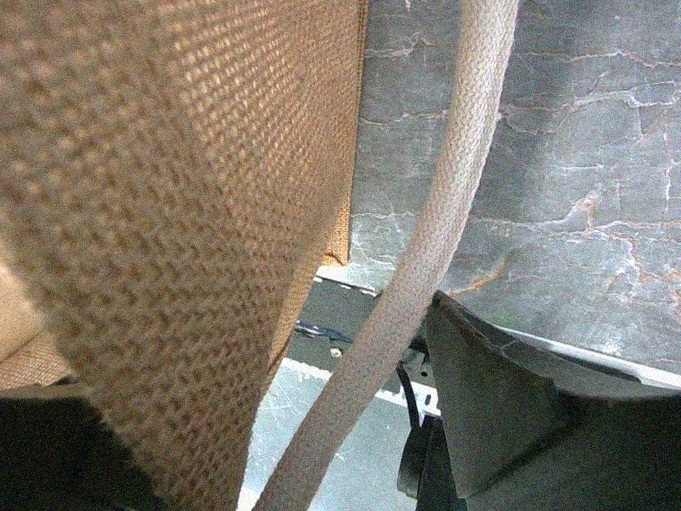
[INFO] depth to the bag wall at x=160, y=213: 0.06 metres
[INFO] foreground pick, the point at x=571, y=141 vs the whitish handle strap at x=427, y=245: the whitish handle strap at x=427, y=245
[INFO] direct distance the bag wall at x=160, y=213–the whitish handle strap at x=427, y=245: 0.07 metres
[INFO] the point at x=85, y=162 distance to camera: 0.05 metres
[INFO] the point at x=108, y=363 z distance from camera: 0.05 metres
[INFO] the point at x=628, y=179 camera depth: 0.23 metres
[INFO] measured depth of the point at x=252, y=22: 0.09 metres
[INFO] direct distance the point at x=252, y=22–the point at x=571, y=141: 0.21 metres
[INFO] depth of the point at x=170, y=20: 0.06 metres
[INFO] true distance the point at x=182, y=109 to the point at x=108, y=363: 0.04 metres
